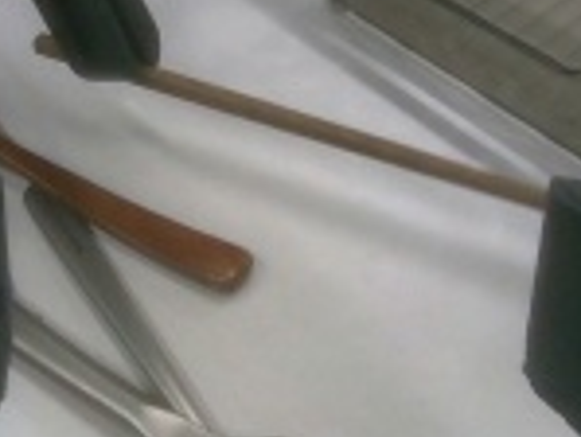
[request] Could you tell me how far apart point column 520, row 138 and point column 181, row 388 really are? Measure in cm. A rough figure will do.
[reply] 14
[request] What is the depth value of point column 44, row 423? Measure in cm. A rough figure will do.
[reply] 23
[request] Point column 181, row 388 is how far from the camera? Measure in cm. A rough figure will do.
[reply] 23
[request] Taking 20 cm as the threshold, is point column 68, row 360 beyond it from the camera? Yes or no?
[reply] Yes.
